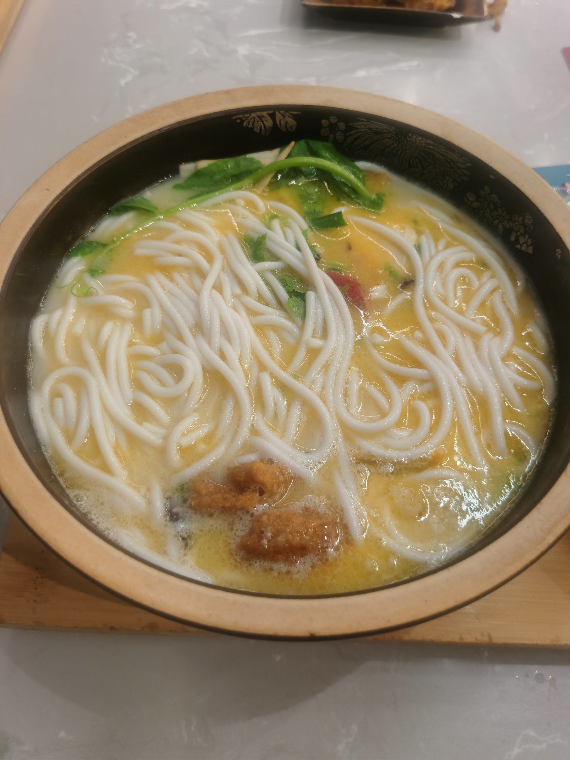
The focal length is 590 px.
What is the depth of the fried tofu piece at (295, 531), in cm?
21.6
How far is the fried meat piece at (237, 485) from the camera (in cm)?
22.5
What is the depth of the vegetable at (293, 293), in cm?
26.8
